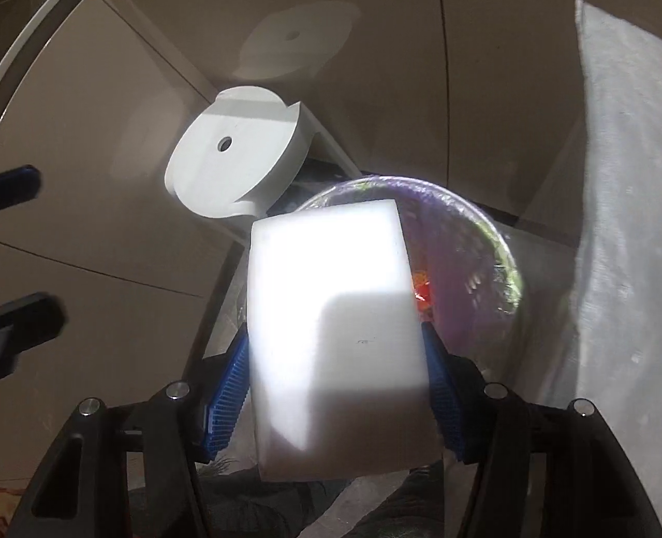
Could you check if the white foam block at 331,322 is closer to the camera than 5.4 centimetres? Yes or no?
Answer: No
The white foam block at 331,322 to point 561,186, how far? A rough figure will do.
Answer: 27 centimetres
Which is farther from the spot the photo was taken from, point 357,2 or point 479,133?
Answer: Point 479,133
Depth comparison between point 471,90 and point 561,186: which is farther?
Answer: Point 471,90
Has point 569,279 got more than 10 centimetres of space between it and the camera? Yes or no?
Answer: Yes
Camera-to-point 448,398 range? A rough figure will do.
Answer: 8 centimetres
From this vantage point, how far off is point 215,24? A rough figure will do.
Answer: 39 centimetres
